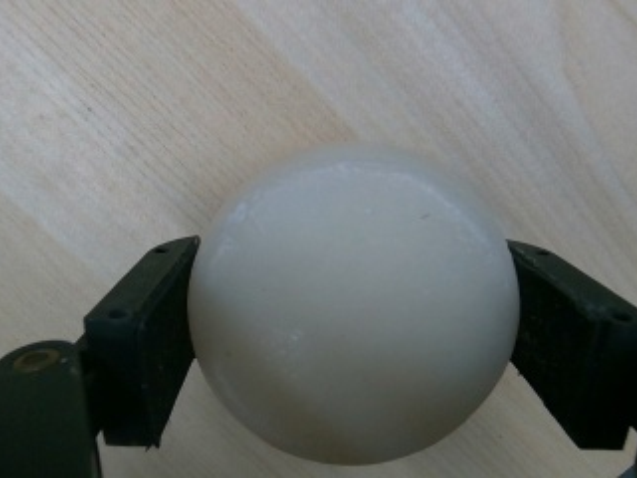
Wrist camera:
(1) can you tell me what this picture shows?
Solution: a smooth, round, whitish object sits between two black gripper fingers above a light wood-grain surface.
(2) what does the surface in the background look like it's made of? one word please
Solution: wood
(3) Which has more distance from the camera: the point at x=373, y=425 or the point at x=480, y=110?
Solution: That's the point at x=480, y=110.
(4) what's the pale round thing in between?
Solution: two black gripper fingers
(5) Estimate how far from the lens the wooden table at x=36, y=120 is.
Solution: About 0.115 meters from the camera.
